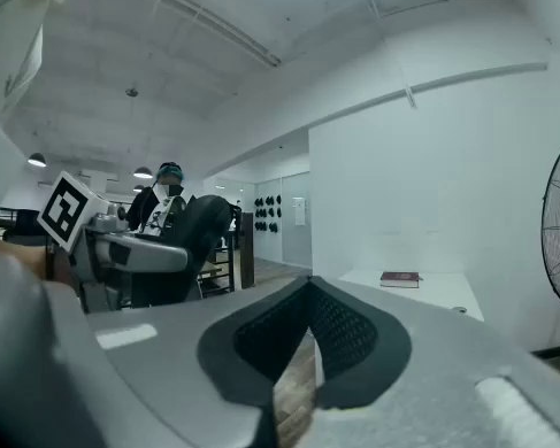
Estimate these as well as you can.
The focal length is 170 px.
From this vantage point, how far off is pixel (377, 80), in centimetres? 96.4
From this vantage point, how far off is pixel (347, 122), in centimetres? 124.8
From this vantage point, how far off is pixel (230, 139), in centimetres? 265.1
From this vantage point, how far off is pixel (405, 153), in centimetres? 94.9
